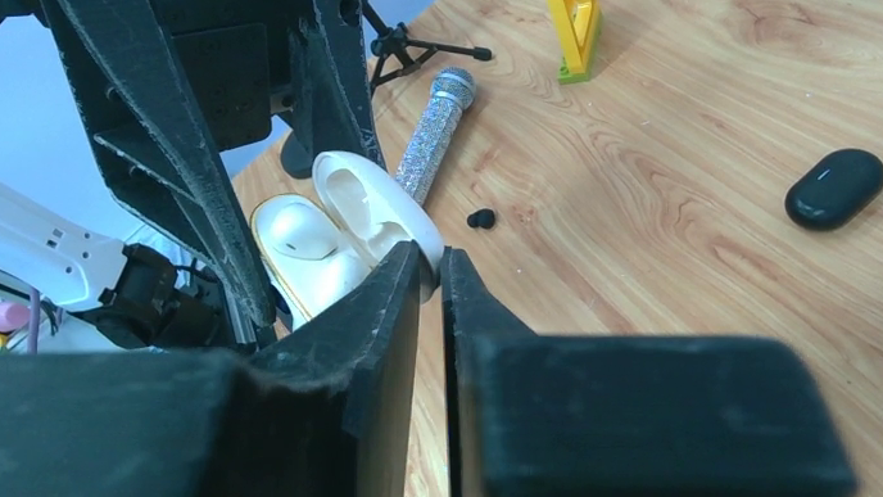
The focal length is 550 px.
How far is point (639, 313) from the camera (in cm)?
40.1
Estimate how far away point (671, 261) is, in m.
0.411
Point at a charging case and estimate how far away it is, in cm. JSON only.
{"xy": [376, 217], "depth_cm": 16.2}
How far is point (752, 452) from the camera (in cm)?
3.0
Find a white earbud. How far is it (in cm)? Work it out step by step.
Position in the image: (304, 231)
Edge pixels: (306, 204), (306, 258)
Apparent size = 258 - 204 = 54 px
True size ~ 1.6 cm
Depth = focal length * true size / apparent size = 550 * 1.6 / 54 = 16.3 cm
